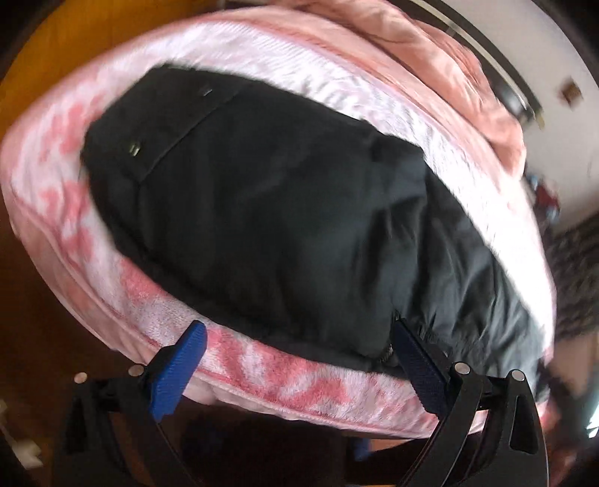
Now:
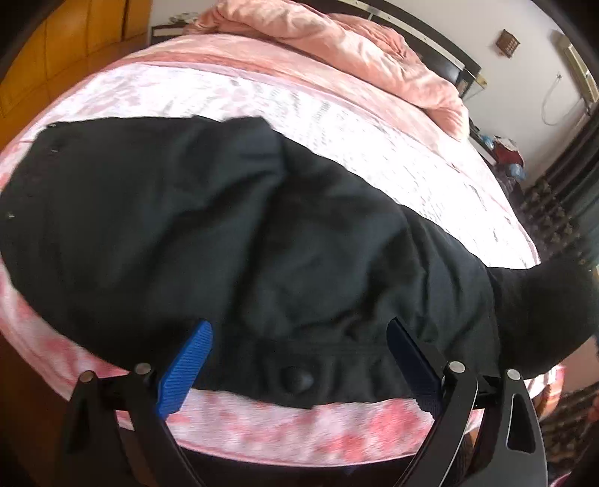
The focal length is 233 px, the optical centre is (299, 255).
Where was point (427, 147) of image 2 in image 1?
[494, 185]
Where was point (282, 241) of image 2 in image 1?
[435, 261]
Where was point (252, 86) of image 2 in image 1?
[371, 90]
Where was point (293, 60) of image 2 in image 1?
[389, 64]
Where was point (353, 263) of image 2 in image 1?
[464, 285]
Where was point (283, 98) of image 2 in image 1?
[399, 112]
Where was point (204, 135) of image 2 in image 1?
[380, 147]
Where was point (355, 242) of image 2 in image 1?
[467, 270]
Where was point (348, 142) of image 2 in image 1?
[449, 172]
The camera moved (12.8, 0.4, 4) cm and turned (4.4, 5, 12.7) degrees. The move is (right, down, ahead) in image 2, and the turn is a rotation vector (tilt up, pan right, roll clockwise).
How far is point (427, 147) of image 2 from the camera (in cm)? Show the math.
Same point in image 1: (494, 185)
Lens distortion: too large to triangulate
Depth by eye ≈ 48.7 cm
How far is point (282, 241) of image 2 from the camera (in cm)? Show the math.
Same point in image 1: (435, 261)
Lens distortion: too large to triangulate
Depth by eye ≈ 17.2 cm
